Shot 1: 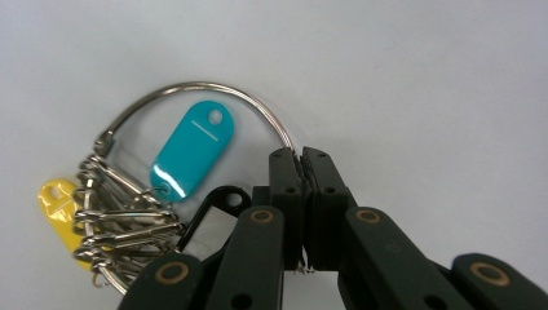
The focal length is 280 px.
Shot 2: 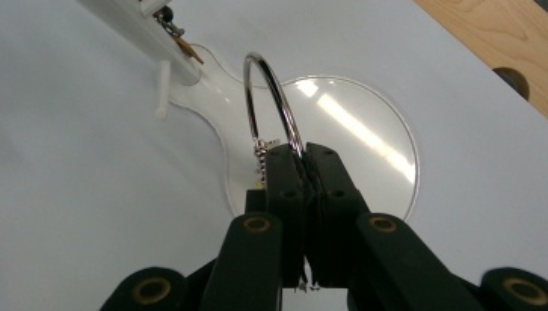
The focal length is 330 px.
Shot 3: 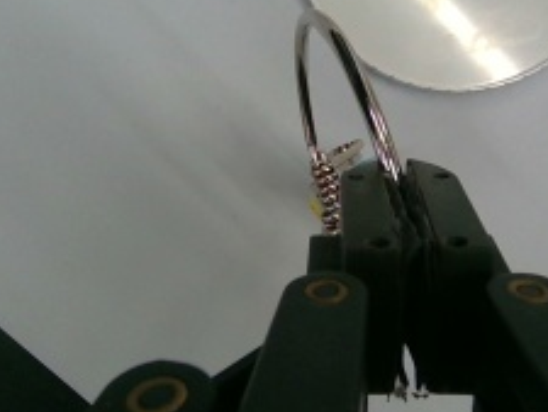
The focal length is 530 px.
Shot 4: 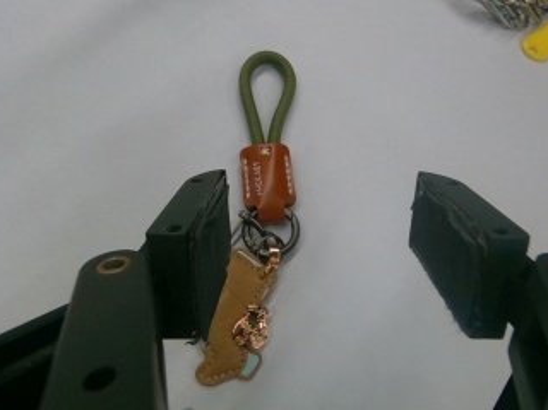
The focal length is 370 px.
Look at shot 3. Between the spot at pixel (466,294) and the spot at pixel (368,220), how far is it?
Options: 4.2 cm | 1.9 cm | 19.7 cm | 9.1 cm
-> 1.9 cm
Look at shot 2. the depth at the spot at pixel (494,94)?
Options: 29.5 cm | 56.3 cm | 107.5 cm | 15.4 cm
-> 29.5 cm
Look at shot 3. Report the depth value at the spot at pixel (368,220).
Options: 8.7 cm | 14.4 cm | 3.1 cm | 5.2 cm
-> 8.7 cm
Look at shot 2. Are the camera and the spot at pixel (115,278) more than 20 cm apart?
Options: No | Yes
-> Yes
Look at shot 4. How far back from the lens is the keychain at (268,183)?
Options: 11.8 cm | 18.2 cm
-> 18.2 cm
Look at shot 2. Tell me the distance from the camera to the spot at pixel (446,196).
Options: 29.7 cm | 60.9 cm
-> 29.7 cm
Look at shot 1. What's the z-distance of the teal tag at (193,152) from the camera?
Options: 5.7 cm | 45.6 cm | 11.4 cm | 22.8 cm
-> 11.4 cm
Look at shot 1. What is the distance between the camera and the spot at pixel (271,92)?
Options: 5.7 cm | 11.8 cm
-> 11.8 cm
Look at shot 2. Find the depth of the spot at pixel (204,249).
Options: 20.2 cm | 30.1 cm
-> 30.1 cm
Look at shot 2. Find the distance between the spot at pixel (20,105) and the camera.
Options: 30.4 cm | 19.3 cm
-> 30.4 cm
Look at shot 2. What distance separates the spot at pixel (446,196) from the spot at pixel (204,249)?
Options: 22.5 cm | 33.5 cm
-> 22.5 cm
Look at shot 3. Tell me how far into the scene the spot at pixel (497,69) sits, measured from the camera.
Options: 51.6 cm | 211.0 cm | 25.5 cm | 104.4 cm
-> 25.5 cm
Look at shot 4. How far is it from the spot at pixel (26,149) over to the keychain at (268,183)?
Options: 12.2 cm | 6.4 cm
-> 12.2 cm
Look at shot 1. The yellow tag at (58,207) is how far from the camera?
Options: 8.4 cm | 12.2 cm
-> 12.2 cm
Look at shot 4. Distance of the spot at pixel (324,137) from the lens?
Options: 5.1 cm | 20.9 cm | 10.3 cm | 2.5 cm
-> 20.9 cm
